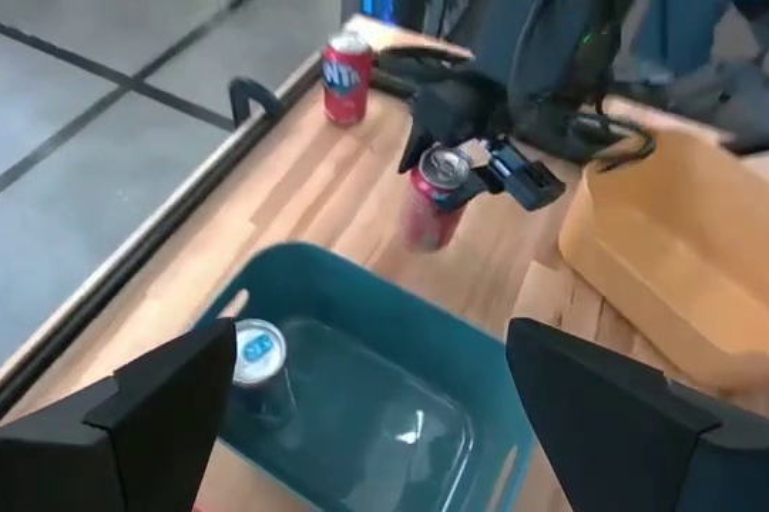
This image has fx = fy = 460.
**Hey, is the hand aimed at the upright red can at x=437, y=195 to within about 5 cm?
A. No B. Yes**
A

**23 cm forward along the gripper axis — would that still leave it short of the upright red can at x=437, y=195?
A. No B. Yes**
B

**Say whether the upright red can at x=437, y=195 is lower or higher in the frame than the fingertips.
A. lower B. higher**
B

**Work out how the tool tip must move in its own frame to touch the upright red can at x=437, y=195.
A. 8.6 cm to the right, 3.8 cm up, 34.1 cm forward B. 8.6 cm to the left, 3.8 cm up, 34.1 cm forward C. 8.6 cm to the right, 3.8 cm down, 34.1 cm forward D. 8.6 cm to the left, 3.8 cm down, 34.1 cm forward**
C

